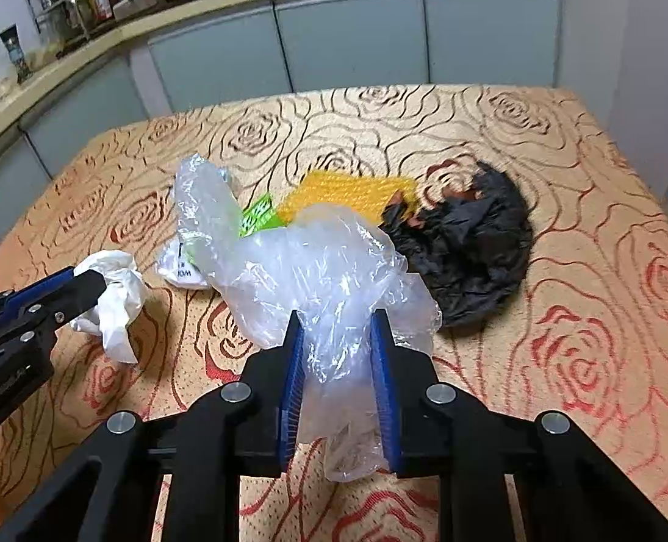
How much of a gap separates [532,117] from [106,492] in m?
0.386

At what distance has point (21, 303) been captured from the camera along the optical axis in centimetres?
14.6

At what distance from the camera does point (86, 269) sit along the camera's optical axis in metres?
0.175

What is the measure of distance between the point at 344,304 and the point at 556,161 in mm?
241

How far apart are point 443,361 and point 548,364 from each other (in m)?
0.053

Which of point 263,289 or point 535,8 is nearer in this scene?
point 263,289

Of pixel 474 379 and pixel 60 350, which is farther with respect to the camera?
pixel 60 350

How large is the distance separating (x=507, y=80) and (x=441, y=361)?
3.151 feet

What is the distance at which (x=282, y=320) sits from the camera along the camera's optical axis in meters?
0.112

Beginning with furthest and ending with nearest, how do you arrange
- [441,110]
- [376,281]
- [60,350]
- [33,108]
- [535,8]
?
1. [535,8]
2. [33,108]
3. [441,110]
4. [60,350]
5. [376,281]

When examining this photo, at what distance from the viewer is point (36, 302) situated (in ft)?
0.438

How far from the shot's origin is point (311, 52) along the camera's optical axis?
816 millimetres

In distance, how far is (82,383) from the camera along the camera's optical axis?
190 mm

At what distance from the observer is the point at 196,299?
0.730 ft

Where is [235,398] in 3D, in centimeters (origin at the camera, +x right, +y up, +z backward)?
(-2.1, -2.8, -7.7)

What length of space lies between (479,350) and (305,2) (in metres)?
0.876

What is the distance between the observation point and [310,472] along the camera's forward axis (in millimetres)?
147

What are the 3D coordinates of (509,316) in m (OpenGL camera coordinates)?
(0.090, -0.025, -0.179)

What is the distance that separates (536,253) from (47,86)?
2.791 ft

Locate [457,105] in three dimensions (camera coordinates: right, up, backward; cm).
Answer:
(12.1, 15.9, -32.7)

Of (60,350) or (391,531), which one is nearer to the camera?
(391,531)

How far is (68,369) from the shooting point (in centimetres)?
19.8

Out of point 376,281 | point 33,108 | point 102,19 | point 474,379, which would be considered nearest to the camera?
point 376,281
